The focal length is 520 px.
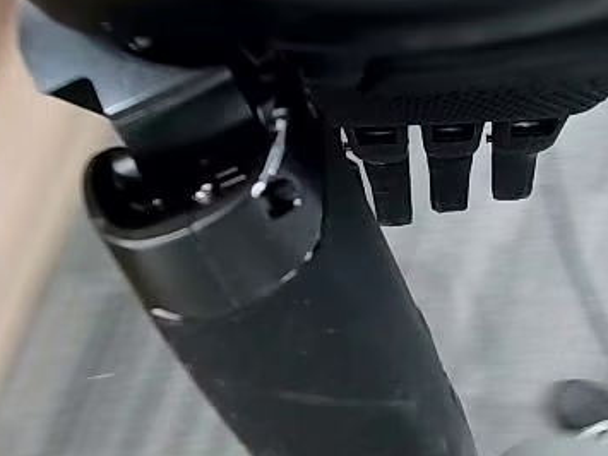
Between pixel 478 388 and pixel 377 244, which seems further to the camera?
pixel 478 388

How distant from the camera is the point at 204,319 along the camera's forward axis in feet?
0.251

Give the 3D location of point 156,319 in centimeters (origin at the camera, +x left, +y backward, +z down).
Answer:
(2.1, -8.0, 1.4)

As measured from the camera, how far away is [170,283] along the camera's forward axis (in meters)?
0.073

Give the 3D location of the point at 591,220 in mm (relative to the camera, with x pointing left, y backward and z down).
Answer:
(-315, -530, -9)

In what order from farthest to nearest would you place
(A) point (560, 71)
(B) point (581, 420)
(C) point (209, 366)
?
(B) point (581, 420), (C) point (209, 366), (A) point (560, 71)

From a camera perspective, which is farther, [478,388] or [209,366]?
[478,388]

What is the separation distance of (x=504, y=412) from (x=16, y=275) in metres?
0.552

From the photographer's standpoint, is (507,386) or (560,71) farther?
(507,386)

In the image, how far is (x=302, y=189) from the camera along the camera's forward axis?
72 millimetres

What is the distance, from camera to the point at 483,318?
54.0 centimetres

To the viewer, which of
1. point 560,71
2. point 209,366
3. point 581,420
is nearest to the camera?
point 560,71

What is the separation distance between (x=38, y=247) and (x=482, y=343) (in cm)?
49.9

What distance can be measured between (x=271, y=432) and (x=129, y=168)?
50mm

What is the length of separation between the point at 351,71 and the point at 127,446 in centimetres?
64.8

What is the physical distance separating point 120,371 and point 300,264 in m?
0.624

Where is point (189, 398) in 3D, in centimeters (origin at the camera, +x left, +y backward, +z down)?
(12.8, -60.6, 19.4)

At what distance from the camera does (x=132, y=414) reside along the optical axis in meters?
0.623

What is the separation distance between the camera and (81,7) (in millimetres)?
57

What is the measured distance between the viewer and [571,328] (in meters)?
0.512

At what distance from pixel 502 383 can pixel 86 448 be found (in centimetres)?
47.9

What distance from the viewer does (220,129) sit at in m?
0.066

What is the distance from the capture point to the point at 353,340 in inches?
3.36
